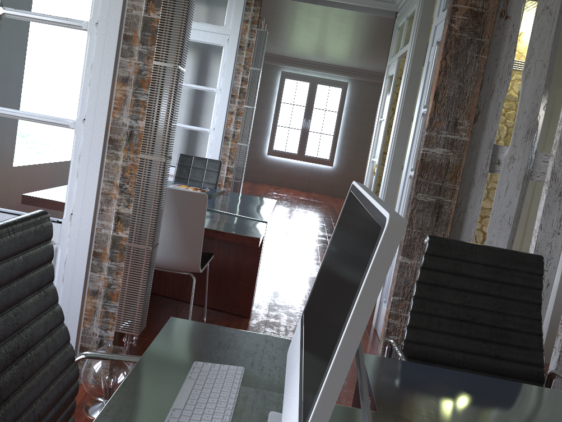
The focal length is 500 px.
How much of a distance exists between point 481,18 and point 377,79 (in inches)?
386

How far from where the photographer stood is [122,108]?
6.97 ft

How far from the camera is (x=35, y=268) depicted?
1090 millimetres

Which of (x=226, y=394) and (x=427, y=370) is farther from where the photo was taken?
(x=427, y=370)

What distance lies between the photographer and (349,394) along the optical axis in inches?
105

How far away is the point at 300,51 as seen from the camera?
33.5 ft

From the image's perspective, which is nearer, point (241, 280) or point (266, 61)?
point (241, 280)

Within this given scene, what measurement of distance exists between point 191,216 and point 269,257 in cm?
263

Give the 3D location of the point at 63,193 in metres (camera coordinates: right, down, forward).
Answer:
(-0.98, -0.08, 2.23)

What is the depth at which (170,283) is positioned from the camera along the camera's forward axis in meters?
3.55

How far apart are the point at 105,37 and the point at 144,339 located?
65.6 inches

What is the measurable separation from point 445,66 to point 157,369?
155 centimetres

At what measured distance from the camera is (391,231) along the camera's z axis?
0.61 metres

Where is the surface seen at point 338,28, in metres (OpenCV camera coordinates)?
(0.89, -2.82, 7.54)

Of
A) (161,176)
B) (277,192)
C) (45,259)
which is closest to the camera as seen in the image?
(45,259)

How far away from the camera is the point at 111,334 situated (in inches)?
89.9

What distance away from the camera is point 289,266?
194 inches

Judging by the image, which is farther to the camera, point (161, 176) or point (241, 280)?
point (241, 280)

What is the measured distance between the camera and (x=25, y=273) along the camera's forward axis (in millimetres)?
1052

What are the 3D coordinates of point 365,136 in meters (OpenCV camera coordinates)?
(2.00, -1.76, 11.61)

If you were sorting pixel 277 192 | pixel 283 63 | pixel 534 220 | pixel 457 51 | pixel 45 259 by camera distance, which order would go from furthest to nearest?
pixel 283 63 → pixel 277 192 → pixel 534 220 → pixel 457 51 → pixel 45 259

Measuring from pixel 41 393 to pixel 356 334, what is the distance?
78 cm

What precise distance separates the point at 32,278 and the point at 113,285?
120cm
